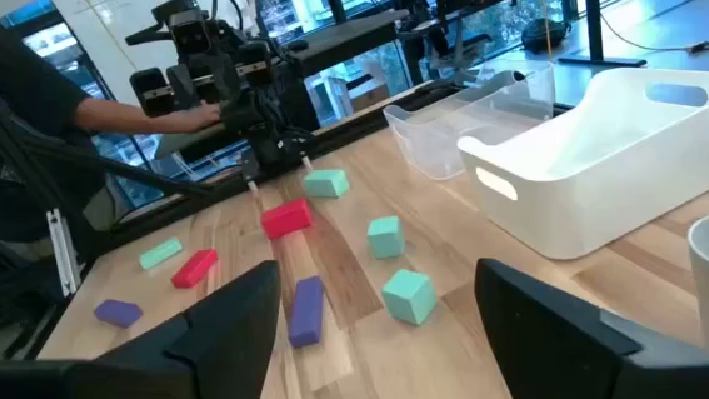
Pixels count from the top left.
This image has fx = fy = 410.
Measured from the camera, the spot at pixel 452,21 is 2.546 metres away.
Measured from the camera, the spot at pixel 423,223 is 0.448 metres away.
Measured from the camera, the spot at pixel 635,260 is 0.306 metres away.
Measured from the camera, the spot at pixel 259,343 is 0.087 metres away.
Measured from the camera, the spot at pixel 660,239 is 0.315 metres away.
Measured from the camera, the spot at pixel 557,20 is 3.524 metres away.
